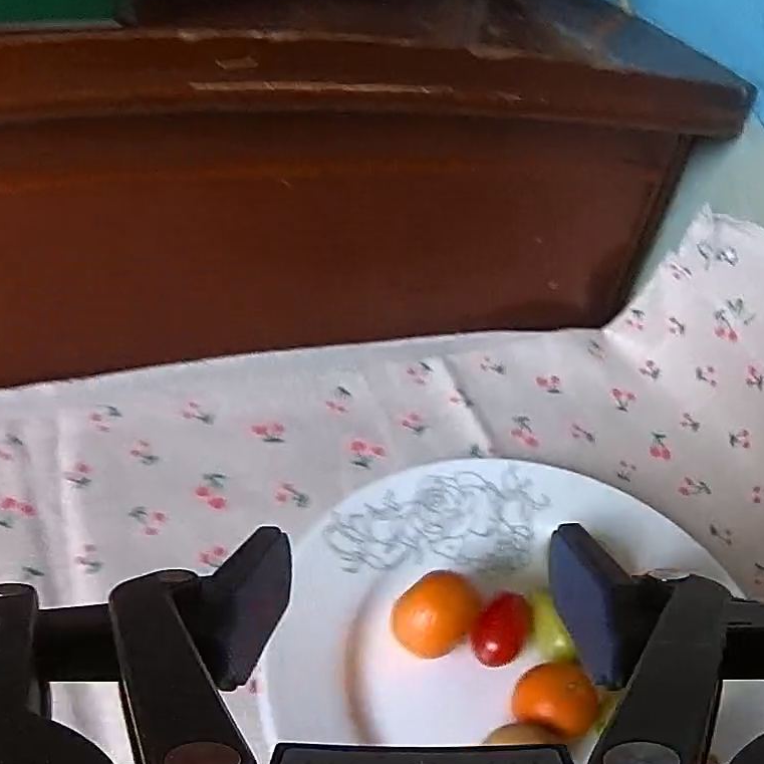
Input: Measured from the camera's view, what's the offset of the white plate at pixel x=335, y=680 from the orange at pixel x=436, y=612 in left/right, up/down and forward/back?
Output: Left 0.034 m, then down 0.024 m, then back 0.005 m.
Input: Is the orange at pixel x=436, y=612 too wide for the robot's fingers, which open to 0.02 m?
Output: Yes.
